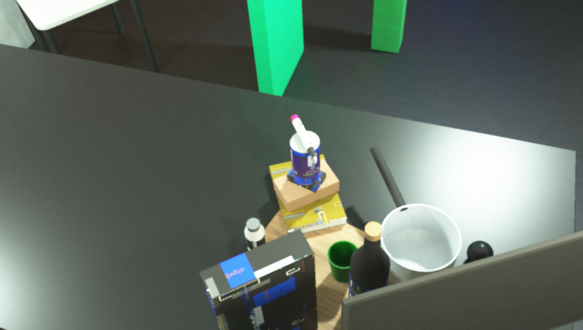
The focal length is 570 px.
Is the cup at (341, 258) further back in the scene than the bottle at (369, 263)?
Yep.
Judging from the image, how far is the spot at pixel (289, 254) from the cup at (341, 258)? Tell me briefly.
About 34 cm apart.
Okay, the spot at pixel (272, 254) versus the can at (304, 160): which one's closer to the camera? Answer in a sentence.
I'd say the spot at pixel (272, 254).
